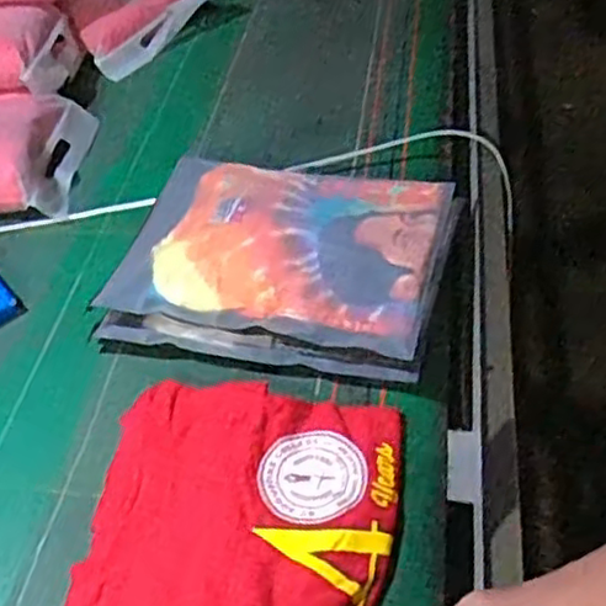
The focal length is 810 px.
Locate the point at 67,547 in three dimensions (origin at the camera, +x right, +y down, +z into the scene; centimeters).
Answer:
(-20.1, 20.7, 69.8)

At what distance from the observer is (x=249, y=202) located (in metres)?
0.885

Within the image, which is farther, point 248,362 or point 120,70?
point 120,70

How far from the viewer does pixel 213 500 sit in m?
0.698

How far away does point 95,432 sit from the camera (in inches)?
30.79

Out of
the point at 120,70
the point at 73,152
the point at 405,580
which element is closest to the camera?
the point at 405,580

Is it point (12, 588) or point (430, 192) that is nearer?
point (12, 588)

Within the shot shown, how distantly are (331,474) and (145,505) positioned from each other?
16.2 centimetres

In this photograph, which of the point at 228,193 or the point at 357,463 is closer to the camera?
the point at 357,463

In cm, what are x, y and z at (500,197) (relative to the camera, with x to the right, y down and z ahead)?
(24.8, -13.3, 101.7)

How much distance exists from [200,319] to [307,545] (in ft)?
0.824

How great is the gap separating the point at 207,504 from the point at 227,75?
2.655 ft

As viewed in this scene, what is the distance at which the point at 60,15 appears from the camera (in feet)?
3.987

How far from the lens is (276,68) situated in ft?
4.197

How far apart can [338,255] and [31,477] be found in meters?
0.362

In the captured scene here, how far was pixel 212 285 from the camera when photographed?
82.6 cm

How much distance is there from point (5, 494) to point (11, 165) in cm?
42.1

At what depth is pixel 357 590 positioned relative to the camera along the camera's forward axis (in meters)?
0.636

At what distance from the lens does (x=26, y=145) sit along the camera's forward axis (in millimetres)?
1028

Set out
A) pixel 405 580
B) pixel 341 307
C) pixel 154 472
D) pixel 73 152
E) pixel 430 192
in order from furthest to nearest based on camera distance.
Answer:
1. pixel 73 152
2. pixel 430 192
3. pixel 341 307
4. pixel 154 472
5. pixel 405 580

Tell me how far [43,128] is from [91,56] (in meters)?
0.243

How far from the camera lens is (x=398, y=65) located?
124.6 centimetres

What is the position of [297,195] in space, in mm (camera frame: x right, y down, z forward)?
(-6, -121, 902)
